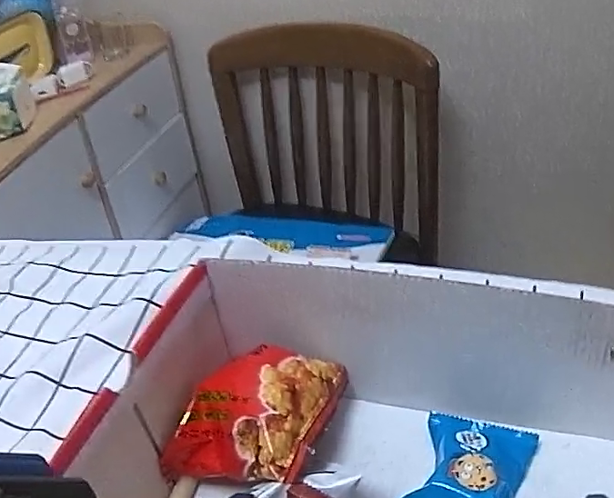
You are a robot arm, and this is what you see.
1. How far is the spot at (4, 172) from where the picture was taken?
The spot at (4, 172) appears at a camera distance of 86.8 centimeters.
2. Calculate the distance from the spot at (312, 58) to the spot at (502, 87).
The actual distance between the spot at (312, 58) and the spot at (502, 87) is close to 33.0 centimeters.
3. So how far away from us is the spot at (217, 268) in this picture?
The spot at (217, 268) appears at a camera distance of 43.3 centimeters.
4. What's the camera depth reading for the spot at (227, 194)?
The depth of the spot at (227, 194) is 141.8 centimeters.
5. Please estimate how far the spot at (574, 95) lies from the spot at (227, 194).
The direct distance between the spot at (574, 95) and the spot at (227, 194) works out to 71.8 centimeters.
6. How far is the spot at (502, 87) from me, looking through this camera?
The image puts the spot at (502, 87) at a depth of 111.5 centimeters.
7. The spot at (574, 95) is how far from the camera?
Relative to the camera, the spot at (574, 95) sits at a depth of 107.7 centimeters.
8. Say the depth of the spot at (301, 166).
Looking through the camera, the spot at (301, 166) is about 130.6 centimeters away.
